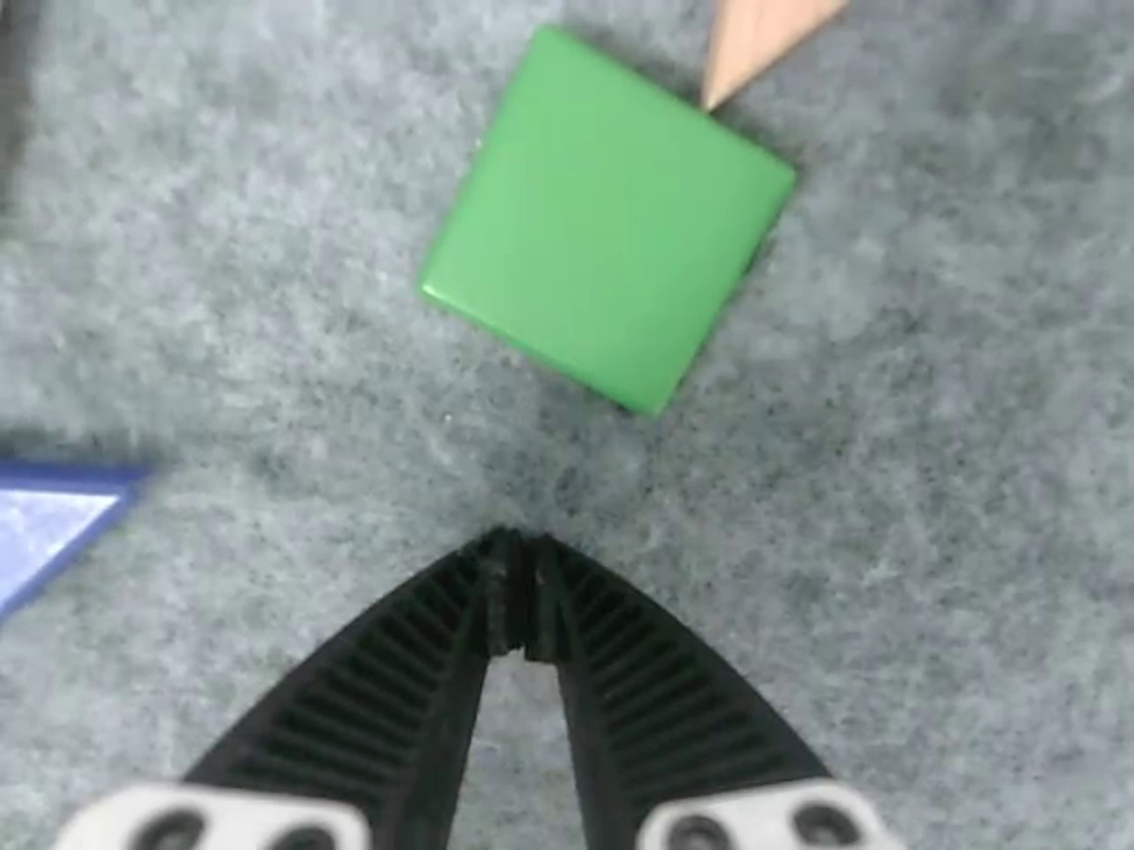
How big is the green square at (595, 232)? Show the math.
Actual size ~ 3.4 cm
Edge pixels: (528, 350), (673, 96)
Apparent size = sqrt((673 - 528)**2 + (350 - 96)**2) = 292 px
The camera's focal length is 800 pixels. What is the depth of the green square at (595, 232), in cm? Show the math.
Distance = focal length * actual size / apparent size = 800 * 3.4 / 292 = 9.3 cm
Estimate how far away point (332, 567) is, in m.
0.116
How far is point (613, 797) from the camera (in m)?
0.079
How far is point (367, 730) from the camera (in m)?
0.087
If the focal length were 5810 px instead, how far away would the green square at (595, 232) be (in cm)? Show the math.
Distance = focal length * actual size / apparent size = 5810 * 3.4 / 292 = 67.7 cm
